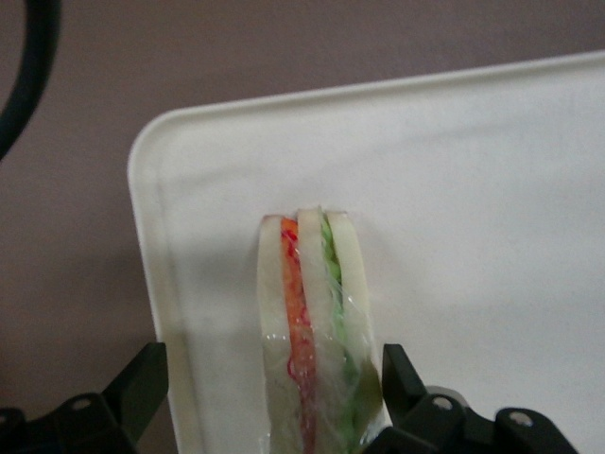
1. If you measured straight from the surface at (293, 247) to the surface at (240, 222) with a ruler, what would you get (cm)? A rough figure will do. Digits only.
5
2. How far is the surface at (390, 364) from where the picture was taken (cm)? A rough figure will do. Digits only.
13
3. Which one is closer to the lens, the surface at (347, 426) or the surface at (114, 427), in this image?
surface at (114, 427)
